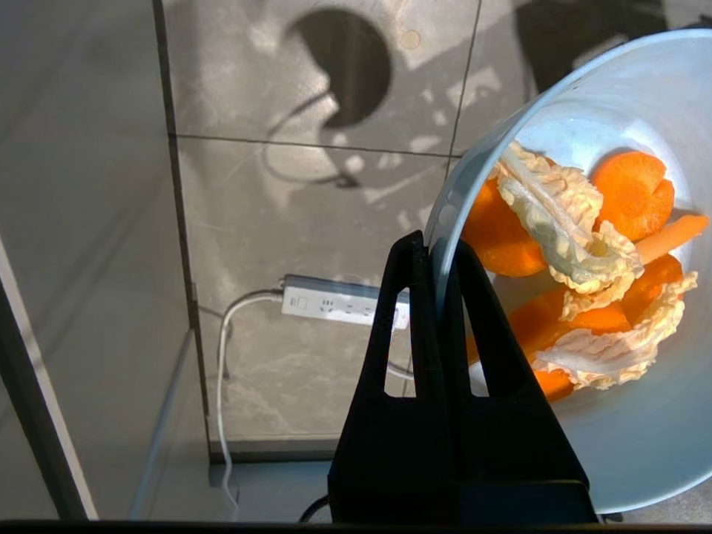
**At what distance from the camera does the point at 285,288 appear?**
75.4 centimetres

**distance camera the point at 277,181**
69.0 centimetres

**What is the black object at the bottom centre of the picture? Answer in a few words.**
A robot gripper

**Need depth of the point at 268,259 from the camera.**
75.6 centimetres

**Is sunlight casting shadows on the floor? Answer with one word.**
Yes

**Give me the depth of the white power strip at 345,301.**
76.9 centimetres

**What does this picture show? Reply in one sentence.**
A black gripper holds the rim of a pale blue container with orange and leafy pieces in it, above a grey tiled floor where a white power strip lies.

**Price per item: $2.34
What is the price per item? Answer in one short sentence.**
The price per item is $2.34.

